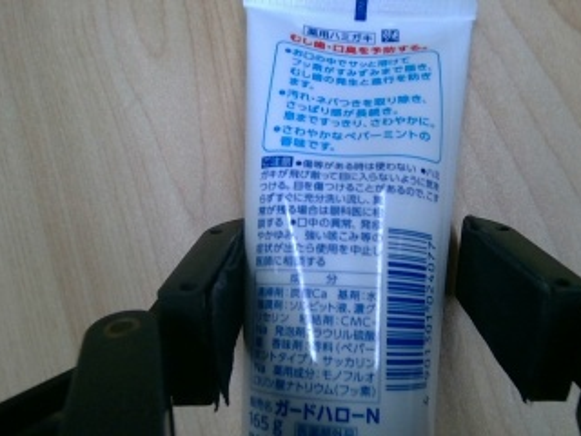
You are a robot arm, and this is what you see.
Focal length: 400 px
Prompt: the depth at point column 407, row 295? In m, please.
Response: about 0.072 m

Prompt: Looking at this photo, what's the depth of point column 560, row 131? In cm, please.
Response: about 10.3 cm

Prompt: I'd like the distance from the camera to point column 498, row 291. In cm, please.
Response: about 7.2 cm

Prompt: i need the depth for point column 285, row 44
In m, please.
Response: about 0.086 m

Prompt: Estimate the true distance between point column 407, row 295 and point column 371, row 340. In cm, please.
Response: about 1.1 cm

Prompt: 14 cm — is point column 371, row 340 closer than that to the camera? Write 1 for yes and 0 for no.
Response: 1

